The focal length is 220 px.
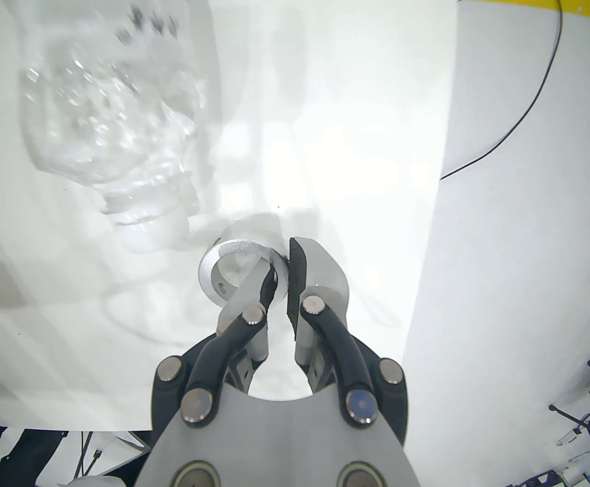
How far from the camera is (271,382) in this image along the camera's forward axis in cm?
20.2

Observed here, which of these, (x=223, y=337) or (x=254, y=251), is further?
(x=254, y=251)

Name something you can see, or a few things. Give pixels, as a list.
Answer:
- black cable [522, 117]
- metal ring [240, 272]

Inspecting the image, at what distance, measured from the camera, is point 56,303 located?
0.150 m

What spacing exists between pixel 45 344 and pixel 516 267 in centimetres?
133.9

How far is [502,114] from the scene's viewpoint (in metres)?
0.612

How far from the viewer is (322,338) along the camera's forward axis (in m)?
0.071

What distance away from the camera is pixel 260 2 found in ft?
0.301

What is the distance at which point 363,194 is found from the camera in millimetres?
128

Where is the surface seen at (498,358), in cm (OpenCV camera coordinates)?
(105.5, 56.9, 104.8)

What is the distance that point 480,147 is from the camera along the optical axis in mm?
648

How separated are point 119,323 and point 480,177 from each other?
0.971 meters

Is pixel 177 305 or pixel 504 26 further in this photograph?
pixel 504 26

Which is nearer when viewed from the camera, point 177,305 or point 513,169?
point 177,305

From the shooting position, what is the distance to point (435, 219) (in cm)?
75.3

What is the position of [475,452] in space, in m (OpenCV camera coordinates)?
(1.281, 1.410, 1.373)

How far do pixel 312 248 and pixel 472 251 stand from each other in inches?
39.01

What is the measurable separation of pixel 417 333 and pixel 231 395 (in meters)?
1.148
